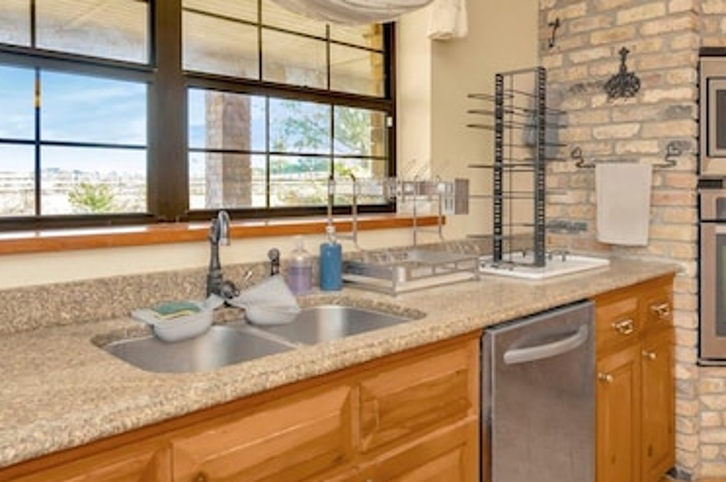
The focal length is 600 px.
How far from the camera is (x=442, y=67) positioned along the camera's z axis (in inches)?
99.2

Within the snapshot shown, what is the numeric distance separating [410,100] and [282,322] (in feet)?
4.20

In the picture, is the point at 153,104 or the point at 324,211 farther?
the point at 324,211

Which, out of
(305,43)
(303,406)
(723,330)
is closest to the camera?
(303,406)

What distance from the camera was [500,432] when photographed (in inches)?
65.9

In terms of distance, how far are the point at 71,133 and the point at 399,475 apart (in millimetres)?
1273

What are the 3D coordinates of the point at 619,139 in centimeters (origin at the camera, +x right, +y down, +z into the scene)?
(118, -48, 280)

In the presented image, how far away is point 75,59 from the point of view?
1.62m

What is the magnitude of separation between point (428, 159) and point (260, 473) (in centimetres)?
164

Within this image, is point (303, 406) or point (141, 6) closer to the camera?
point (303, 406)

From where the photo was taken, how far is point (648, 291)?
2.42 metres

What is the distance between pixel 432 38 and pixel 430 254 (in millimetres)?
884

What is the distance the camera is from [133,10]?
1757 mm

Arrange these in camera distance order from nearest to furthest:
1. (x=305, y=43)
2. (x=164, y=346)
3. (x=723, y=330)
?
(x=164, y=346) → (x=305, y=43) → (x=723, y=330)

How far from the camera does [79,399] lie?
96cm

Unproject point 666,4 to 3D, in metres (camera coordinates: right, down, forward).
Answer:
(1.31, -1.03, 2.59)

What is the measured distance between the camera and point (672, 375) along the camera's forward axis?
2.65 meters

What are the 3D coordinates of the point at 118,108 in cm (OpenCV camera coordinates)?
(-75, -41, 176)

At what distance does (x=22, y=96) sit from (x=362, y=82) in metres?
1.32

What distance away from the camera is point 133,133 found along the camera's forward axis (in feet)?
5.88

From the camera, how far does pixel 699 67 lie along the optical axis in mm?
2588

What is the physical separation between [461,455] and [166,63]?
142 cm
